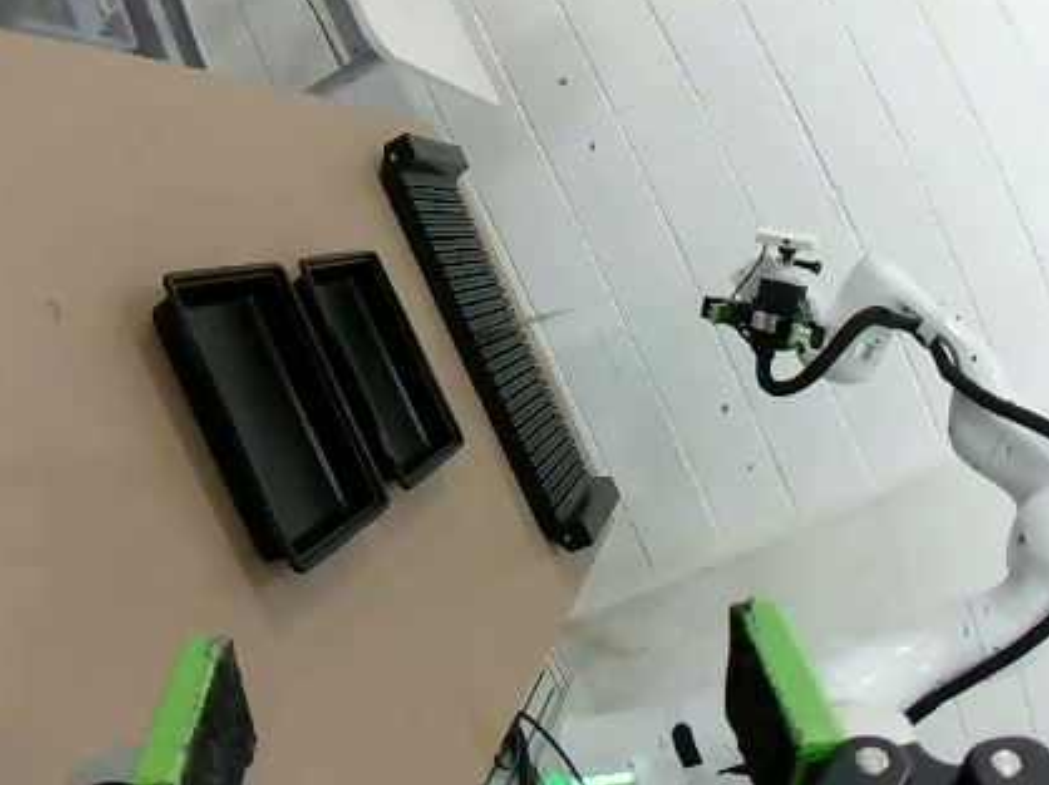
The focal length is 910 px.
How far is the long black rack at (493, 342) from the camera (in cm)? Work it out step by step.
Real size ≈ 47.9 cm
Opposite edges: (406, 136), (592, 542)
Apparent size = √((592 - 406)² + (542 - 136)²) = 447 px
Depth = focal length × real size / apparent size = 910 × 47.9 / 447 = 97.5 cm
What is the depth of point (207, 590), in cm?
46.4
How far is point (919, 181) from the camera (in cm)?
188.6
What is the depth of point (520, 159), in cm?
214.5
